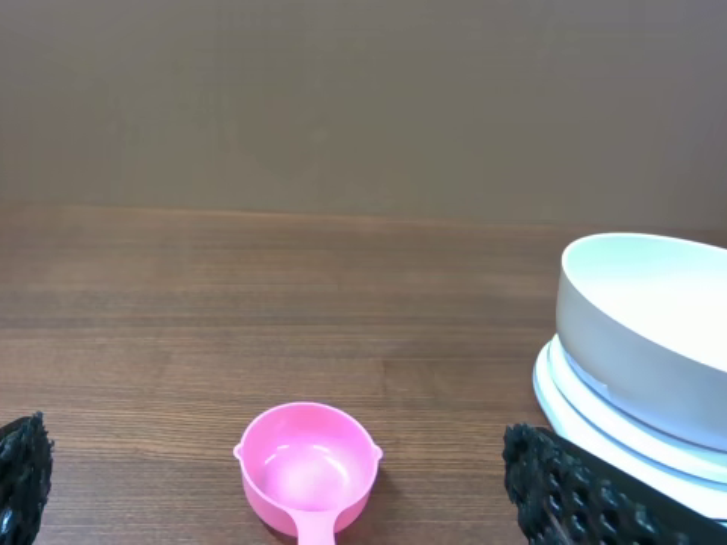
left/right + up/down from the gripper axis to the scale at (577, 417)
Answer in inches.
7.1 inches right; 5.6 inches down.

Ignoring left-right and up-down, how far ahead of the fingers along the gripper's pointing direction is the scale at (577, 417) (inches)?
About 6.5 inches.

